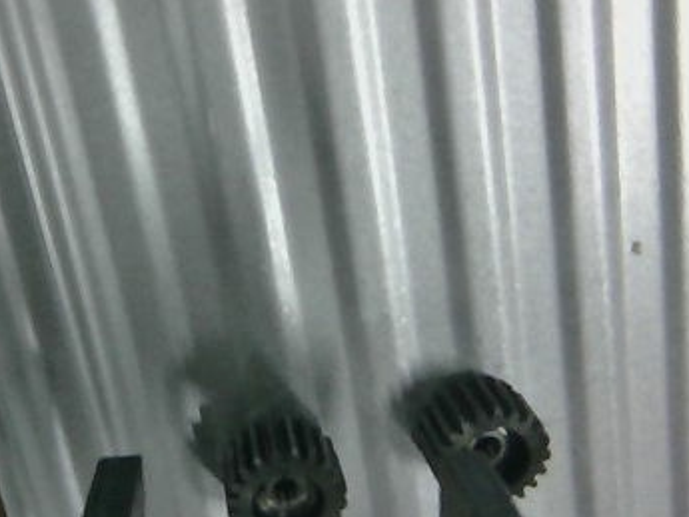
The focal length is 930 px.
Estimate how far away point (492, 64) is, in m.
0.154
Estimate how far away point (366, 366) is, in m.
0.169
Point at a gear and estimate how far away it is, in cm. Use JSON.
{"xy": [472, 412], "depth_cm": 16.3}
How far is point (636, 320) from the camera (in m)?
0.172
